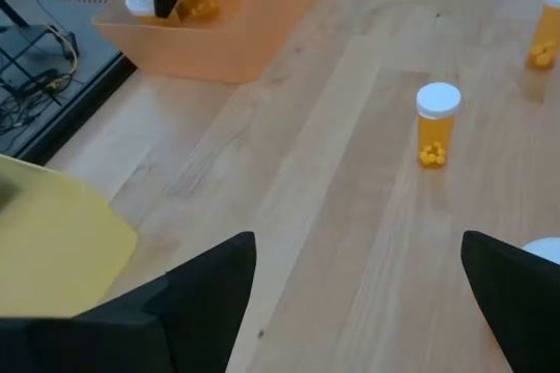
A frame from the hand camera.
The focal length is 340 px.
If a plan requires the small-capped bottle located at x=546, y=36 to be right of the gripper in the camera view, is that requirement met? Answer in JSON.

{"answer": "yes"}

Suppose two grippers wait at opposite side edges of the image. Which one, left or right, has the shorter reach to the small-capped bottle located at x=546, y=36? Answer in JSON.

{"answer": "right"}

